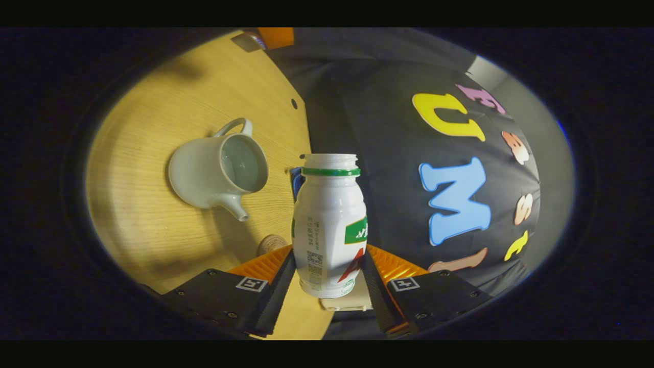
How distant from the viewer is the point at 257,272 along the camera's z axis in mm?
93

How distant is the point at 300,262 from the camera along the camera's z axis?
123 mm

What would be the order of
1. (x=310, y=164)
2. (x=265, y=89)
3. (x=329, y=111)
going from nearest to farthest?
(x=310, y=164) → (x=265, y=89) → (x=329, y=111)

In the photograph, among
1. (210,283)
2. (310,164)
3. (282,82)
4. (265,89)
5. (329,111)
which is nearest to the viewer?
(210,283)

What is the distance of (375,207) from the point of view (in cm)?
51.0

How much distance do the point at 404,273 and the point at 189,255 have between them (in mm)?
172

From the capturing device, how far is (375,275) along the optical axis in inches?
3.72

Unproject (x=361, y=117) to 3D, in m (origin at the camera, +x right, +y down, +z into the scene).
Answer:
(0.139, -0.348, 0.542)

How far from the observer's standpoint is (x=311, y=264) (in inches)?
4.57

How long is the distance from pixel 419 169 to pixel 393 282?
49.9 cm

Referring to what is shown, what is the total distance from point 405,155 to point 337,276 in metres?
0.506

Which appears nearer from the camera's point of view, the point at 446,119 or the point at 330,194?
the point at 330,194

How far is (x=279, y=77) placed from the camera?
0.381 meters

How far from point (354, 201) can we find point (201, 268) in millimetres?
152

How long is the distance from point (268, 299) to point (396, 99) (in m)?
0.735

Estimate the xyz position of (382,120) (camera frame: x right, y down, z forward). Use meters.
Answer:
(0.212, -0.326, 0.520)

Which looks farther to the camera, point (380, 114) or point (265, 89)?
point (380, 114)

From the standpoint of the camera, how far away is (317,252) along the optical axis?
11.0 centimetres

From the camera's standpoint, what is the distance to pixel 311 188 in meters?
0.104

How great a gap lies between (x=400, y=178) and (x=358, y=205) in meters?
0.447

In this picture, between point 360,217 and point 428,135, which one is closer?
point 360,217

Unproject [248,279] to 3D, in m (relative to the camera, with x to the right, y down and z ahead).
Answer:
(-0.042, 0.050, 0.076)

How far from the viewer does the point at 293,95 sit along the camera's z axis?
479 mm
